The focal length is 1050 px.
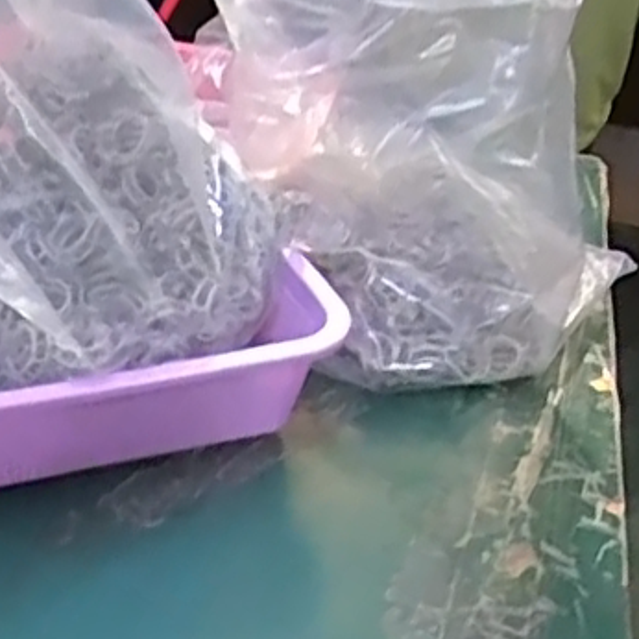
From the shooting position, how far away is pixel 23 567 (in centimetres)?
45.1

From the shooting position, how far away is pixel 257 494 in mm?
505

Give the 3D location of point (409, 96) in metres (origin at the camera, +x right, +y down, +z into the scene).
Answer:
(0.045, -0.112, 0.534)

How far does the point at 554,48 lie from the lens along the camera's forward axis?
54.8cm

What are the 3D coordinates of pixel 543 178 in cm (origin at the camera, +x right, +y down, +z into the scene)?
(12.7, -8.0, 60.0)

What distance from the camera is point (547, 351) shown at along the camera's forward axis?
622 mm

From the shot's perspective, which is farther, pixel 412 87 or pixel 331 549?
pixel 412 87

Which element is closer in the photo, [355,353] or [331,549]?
[331,549]

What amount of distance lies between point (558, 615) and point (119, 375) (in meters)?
0.219

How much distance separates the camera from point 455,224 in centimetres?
66.7

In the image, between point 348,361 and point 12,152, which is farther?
point 348,361

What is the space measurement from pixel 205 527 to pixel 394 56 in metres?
0.243

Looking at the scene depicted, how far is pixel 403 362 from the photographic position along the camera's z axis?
22.93 inches

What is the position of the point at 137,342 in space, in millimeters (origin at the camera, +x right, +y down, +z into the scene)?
(-83, 11, 479)

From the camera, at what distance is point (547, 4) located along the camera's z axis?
53.0cm

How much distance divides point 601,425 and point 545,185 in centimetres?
13.9

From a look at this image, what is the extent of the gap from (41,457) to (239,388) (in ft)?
0.315

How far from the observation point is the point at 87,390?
453 mm

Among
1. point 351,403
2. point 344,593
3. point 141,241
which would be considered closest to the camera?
point 344,593

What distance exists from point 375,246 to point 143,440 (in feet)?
0.614

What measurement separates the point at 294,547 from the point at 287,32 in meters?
0.250

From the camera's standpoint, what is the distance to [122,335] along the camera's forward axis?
1.559ft

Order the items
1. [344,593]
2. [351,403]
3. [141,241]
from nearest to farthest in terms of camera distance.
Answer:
[344,593] → [141,241] → [351,403]
